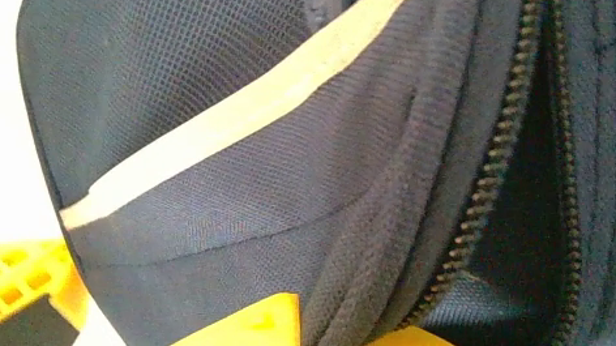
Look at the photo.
Fingertips to the fabric lip seen at x=379, y=244: how far, in millimetres?
Around 30 millimeters.
